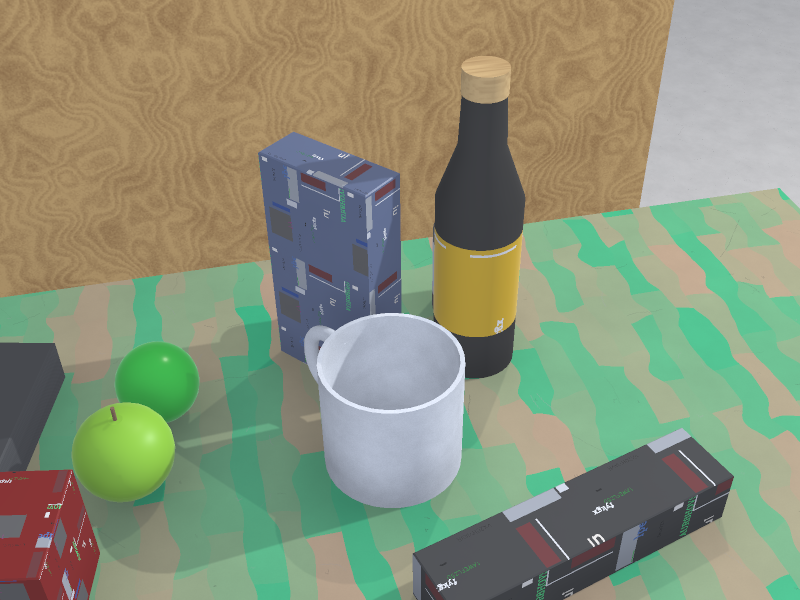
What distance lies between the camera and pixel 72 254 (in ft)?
3.618

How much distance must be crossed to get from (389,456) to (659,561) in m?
0.174

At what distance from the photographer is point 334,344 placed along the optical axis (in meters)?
0.623

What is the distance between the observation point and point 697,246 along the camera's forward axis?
2.743 ft

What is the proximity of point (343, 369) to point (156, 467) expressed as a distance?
0.134m

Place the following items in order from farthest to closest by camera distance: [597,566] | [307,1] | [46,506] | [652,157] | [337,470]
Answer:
[652,157], [307,1], [337,470], [597,566], [46,506]

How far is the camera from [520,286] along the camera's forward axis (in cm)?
79.6

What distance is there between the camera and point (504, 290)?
66.7cm

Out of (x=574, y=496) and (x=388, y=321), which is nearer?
(x=574, y=496)

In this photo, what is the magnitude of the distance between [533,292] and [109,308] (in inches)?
13.41

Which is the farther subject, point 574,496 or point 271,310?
point 271,310

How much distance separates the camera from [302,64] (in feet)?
3.358

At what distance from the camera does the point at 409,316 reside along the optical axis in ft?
2.082

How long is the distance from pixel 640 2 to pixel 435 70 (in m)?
0.237

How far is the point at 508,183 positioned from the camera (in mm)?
623

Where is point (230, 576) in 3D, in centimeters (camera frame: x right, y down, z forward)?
(-10.1, 16.5, 58.1)

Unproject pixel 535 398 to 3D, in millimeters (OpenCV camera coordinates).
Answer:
(97, 70, 695)

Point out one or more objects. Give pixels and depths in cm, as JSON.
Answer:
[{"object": "box", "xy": [580, 527], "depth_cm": 55.7}, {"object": "bottle", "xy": [480, 224], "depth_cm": 62.6}]
